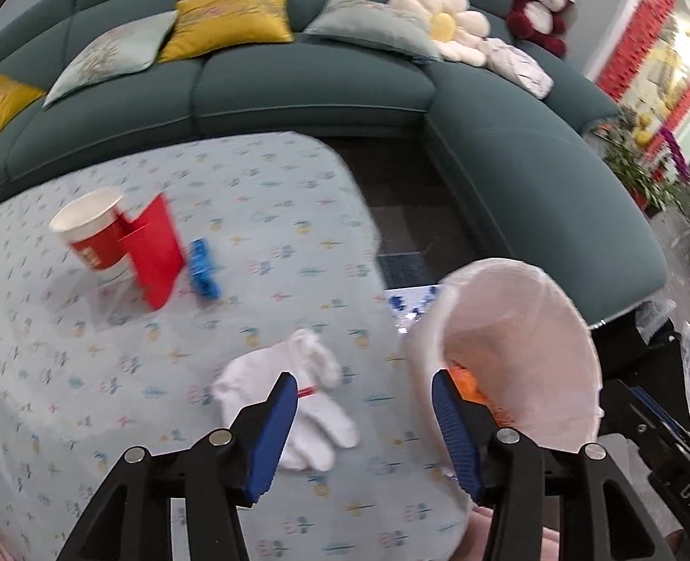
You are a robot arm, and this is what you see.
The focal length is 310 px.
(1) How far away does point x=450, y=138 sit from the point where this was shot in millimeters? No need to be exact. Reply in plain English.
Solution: Approximately 742 mm.
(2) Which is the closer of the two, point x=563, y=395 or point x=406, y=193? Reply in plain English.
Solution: Pretty sure it's point x=563, y=395.
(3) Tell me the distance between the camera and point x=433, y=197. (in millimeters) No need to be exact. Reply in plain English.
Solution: I'd say 1081 mm.
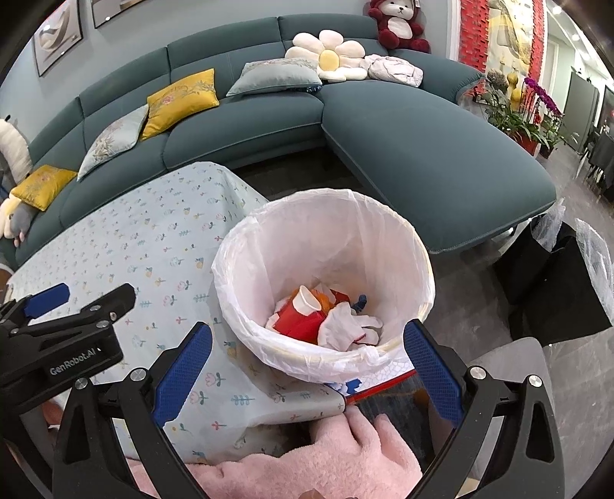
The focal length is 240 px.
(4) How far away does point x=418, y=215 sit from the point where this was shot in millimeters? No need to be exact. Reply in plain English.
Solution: Approximately 481 mm.
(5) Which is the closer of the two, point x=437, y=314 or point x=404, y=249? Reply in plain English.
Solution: Pretty sure it's point x=404, y=249.
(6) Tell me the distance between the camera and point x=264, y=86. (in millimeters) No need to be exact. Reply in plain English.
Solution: I'd say 843 mm.
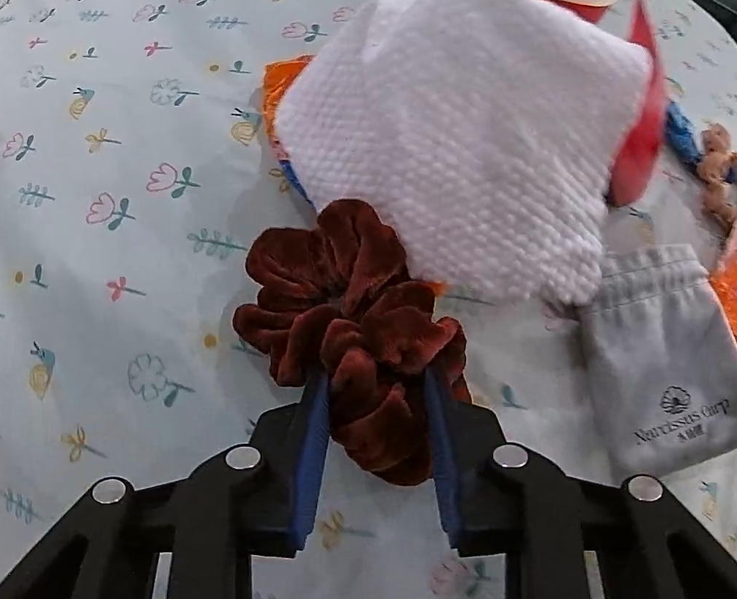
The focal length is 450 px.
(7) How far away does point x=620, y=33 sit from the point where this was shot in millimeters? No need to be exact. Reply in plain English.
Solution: Approximately 241 mm.
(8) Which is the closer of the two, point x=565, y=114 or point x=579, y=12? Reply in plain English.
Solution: Pretty sure it's point x=565, y=114.
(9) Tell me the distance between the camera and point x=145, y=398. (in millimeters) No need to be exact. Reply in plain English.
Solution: I'd say 145 mm.
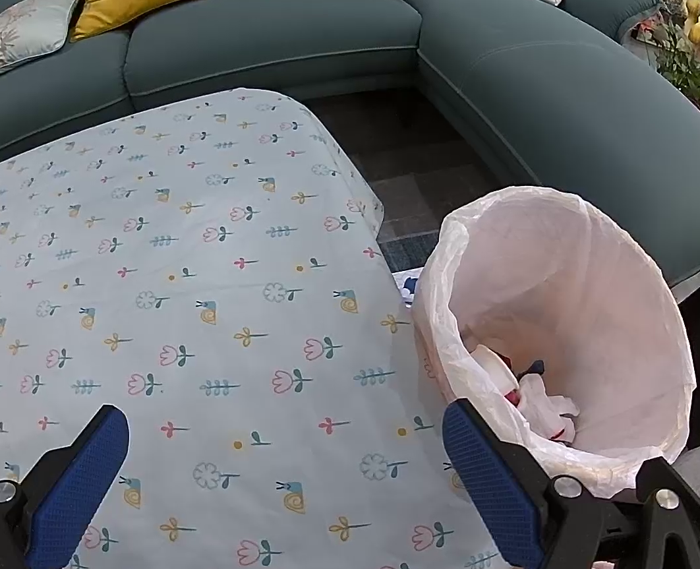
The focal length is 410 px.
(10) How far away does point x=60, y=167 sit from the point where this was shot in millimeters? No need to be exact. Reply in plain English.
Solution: Approximately 364 mm.
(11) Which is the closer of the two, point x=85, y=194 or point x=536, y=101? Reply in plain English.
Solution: Pretty sure it's point x=85, y=194.
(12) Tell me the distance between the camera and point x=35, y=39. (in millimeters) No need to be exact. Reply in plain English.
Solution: I'd say 628 mm.
